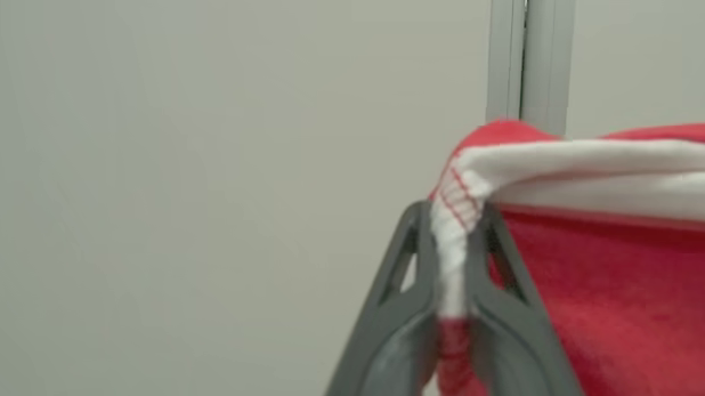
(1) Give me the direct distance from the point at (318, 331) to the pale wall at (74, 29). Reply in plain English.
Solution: About 27.4 cm.
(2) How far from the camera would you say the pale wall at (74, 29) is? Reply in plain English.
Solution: 40.1 cm from the camera.
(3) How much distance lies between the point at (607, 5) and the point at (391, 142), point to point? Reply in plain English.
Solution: Straight line: 21.3 cm.
